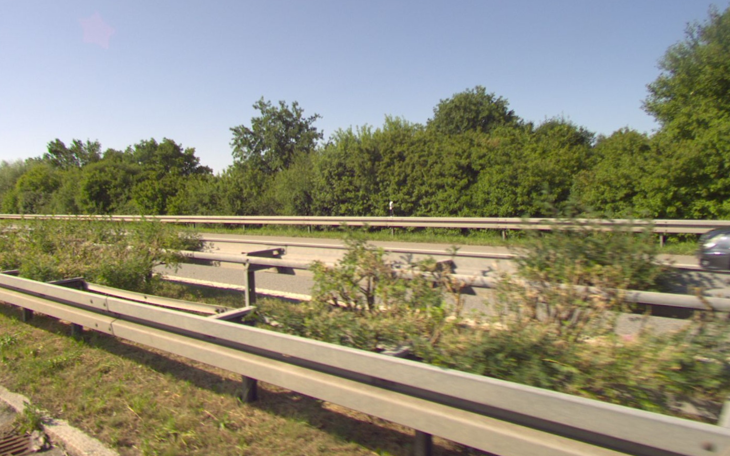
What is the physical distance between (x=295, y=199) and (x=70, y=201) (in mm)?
25168

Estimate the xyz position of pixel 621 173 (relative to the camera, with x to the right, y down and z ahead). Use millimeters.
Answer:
(7446, -1563, 15923)

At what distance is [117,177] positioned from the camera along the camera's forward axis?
38446 millimetres

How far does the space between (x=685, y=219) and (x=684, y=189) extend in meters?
0.80

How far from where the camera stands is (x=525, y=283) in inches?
134

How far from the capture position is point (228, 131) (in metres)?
44.8

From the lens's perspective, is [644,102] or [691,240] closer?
[691,240]

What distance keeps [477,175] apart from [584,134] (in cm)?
2170

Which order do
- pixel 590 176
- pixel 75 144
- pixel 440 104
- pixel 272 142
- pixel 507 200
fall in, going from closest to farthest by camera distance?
pixel 590 176
pixel 507 200
pixel 440 104
pixel 272 142
pixel 75 144

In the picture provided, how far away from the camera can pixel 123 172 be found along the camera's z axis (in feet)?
132

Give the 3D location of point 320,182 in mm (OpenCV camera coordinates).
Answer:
(-2056, -2042, 23648)

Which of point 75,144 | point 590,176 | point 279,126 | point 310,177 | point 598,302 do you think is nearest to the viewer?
point 598,302

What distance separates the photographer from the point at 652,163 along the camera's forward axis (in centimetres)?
1661

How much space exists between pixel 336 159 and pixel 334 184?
1.34 m

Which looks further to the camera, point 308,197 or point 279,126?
point 279,126

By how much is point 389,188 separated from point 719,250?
38.0 feet

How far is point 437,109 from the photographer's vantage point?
38938 mm

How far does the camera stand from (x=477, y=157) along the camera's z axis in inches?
773

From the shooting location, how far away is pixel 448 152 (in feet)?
68.5

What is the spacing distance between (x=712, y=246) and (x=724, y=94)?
7.89m

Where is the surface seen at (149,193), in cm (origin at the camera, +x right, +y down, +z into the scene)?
(-1419, -223, 3341)

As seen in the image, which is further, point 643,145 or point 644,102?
point 644,102

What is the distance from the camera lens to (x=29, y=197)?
46699mm
